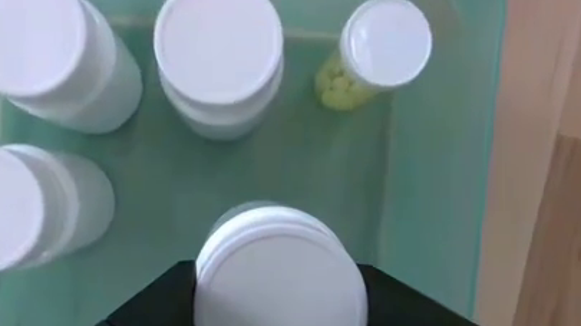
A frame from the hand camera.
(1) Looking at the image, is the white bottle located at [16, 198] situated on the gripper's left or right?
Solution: left
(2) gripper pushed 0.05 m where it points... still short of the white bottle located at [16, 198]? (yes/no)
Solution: no
